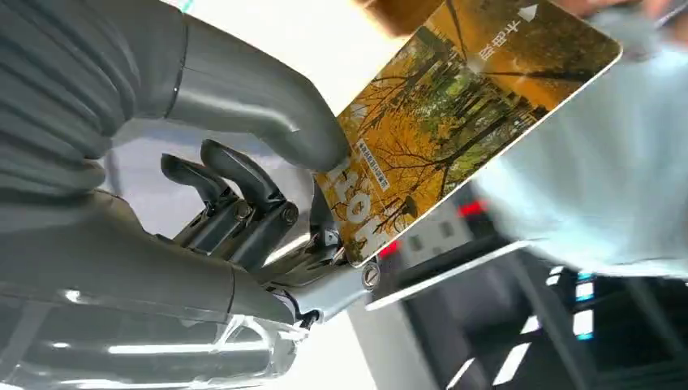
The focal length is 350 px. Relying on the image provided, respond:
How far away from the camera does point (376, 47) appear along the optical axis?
432mm

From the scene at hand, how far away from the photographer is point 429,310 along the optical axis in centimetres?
359.1

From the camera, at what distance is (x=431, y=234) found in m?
1.031

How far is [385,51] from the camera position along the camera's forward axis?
0.445 meters

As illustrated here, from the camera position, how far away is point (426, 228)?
3.414ft

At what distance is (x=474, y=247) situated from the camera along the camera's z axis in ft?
3.181
